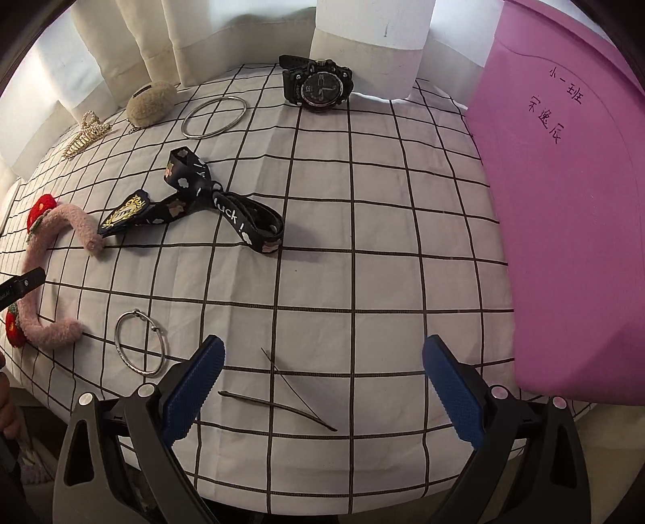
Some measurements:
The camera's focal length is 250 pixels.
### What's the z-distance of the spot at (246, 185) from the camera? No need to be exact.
17 centimetres

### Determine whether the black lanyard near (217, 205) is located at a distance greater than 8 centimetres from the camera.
yes

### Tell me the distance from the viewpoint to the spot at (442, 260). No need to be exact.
16 centimetres

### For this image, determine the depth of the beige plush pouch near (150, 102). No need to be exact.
17 centimetres

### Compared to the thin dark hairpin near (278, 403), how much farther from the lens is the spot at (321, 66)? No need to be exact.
3 centimetres

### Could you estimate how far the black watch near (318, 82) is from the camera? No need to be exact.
17 centimetres

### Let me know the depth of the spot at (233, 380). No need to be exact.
13 centimetres

